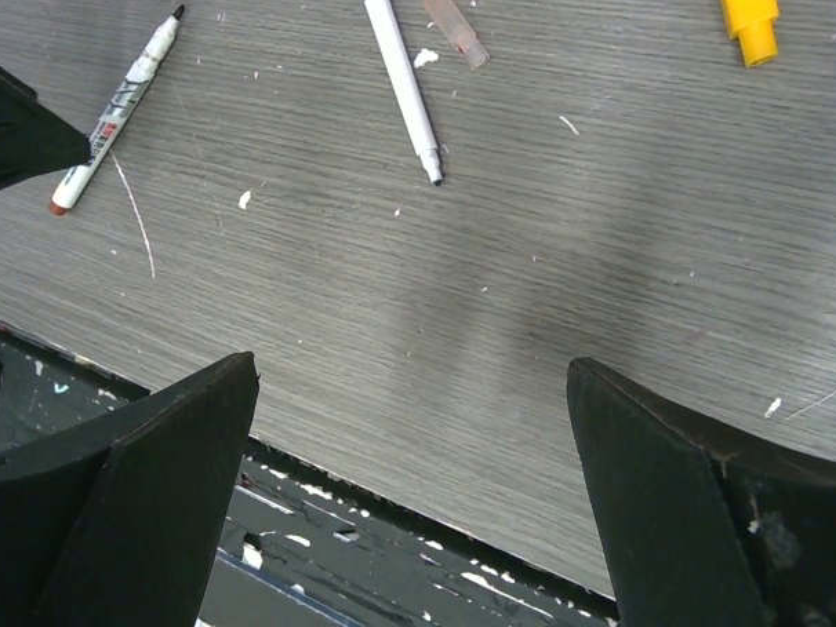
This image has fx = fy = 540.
<question>Relative to my fingertips, how far to the side is the white pen located at (144, 69)? Round it. Answer in a sentence.</question>
<answer>Lining my fingers up with the white pen located at (144, 69) takes a sideways move of 13 cm left.</answer>
<question>what's the forward distance to the white pen located at (144, 69) from the fingertips along the approach axis
Round it. Answer in a sentence.</question>
<answer>In the gripper's forward direction, the gap from the tips to the white pen located at (144, 69) measures 18 cm.</answer>
